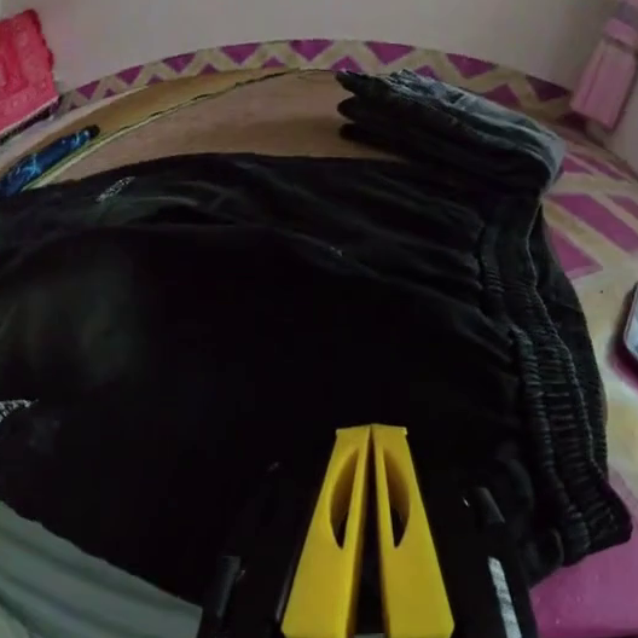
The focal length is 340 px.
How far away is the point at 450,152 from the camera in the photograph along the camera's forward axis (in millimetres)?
540

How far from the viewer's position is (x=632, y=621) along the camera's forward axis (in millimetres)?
124

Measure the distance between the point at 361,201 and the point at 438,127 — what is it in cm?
23.3

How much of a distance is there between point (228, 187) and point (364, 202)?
0.669 feet

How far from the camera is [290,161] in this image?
554 mm

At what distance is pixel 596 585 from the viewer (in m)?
0.16

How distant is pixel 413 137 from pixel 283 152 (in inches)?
9.95

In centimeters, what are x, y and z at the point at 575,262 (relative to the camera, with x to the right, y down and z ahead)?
(38.4, -11.6, 45.0)

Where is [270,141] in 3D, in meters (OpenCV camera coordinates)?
(-0.116, -0.398, 0.750)

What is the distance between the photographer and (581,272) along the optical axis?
1.425 ft

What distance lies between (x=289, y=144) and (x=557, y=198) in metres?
0.57

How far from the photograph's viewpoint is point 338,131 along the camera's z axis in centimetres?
81.1

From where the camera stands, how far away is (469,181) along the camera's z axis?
0.53 meters

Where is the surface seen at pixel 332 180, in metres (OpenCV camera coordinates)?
(0.014, -0.201, 0.498)

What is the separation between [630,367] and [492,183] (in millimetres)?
344

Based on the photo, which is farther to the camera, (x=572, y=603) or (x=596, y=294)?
(x=596, y=294)

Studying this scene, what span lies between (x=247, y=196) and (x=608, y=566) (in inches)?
23.29

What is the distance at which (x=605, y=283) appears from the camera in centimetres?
42.1

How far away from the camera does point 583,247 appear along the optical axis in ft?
1.61
